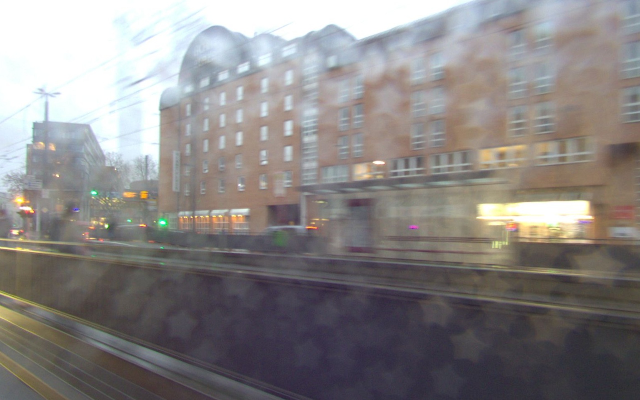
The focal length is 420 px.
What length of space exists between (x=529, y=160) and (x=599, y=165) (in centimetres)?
412

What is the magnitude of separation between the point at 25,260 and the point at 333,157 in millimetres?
28826

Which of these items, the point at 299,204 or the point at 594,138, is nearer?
the point at 594,138

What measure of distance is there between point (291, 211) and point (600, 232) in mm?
31138

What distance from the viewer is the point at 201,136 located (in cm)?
5617

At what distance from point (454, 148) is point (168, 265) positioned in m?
25.6

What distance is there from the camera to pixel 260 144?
160 feet

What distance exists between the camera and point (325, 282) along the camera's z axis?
1174 centimetres

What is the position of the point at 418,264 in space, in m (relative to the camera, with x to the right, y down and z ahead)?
(3.28, 2.13, 14.17)

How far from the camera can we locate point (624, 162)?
2899 centimetres

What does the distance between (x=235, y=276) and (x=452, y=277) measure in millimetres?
6420

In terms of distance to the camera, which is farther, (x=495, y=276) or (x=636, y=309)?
(x=495, y=276)

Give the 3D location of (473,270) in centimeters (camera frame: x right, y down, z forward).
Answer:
(428, 193, 1192)

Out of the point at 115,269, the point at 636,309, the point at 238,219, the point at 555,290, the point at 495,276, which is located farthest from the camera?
the point at 238,219

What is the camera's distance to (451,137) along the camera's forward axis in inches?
1371

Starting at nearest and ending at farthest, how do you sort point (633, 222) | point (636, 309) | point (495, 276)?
point (636, 309) < point (495, 276) < point (633, 222)

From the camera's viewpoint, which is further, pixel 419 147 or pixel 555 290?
pixel 419 147

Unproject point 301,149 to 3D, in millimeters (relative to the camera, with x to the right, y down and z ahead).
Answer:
(-2016, -5203, 44809)

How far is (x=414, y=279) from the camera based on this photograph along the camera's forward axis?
11553 mm

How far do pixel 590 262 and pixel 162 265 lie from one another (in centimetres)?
1446

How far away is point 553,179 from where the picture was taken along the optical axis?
99.1 ft

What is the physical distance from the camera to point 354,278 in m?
12.5

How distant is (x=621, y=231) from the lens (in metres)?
28.7
